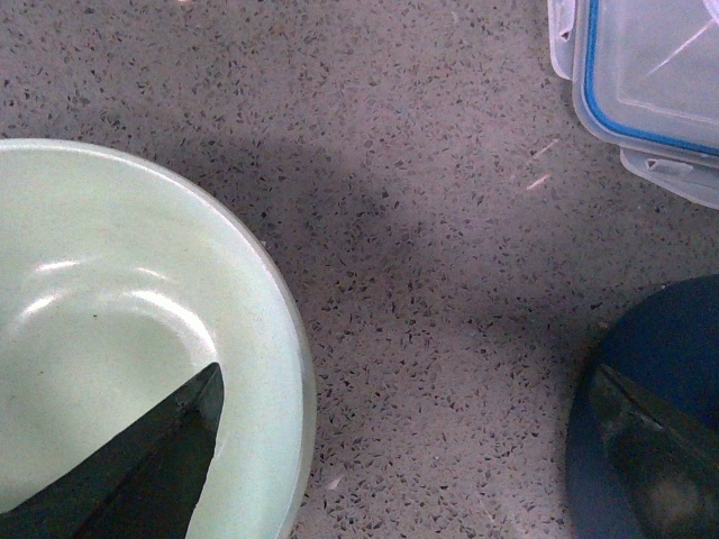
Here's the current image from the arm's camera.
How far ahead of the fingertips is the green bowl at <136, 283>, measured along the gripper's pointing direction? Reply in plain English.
Something like 0.055 m.
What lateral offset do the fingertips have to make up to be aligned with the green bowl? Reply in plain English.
That's 0.085 m left.
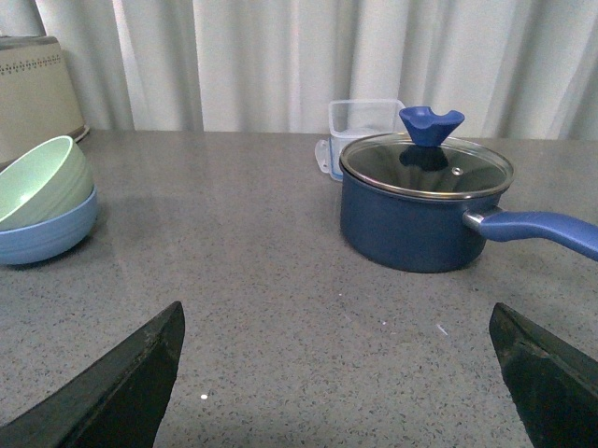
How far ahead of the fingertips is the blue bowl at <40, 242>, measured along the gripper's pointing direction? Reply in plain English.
Something like 0.217 m.
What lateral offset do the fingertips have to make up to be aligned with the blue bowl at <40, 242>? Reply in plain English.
That's 0.252 m left.
